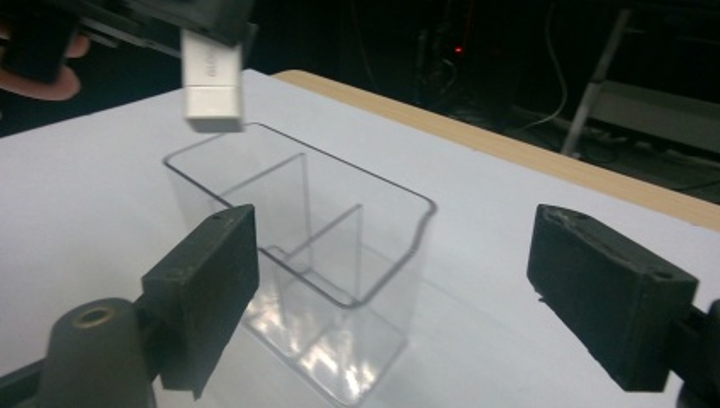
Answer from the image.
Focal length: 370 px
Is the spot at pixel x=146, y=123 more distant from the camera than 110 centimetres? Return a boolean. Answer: False
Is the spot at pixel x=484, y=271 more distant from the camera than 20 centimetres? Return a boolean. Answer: True
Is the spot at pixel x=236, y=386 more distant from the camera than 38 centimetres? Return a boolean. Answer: False
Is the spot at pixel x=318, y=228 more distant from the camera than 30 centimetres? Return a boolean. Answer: False
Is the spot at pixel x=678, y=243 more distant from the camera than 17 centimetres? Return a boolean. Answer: True
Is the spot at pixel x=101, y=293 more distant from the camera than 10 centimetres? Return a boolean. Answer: True
